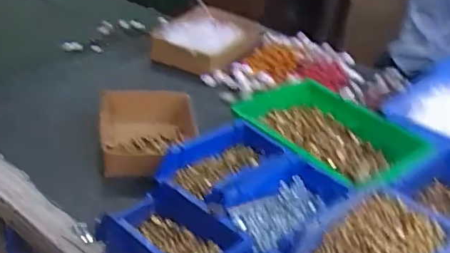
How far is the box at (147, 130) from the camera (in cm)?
81.9
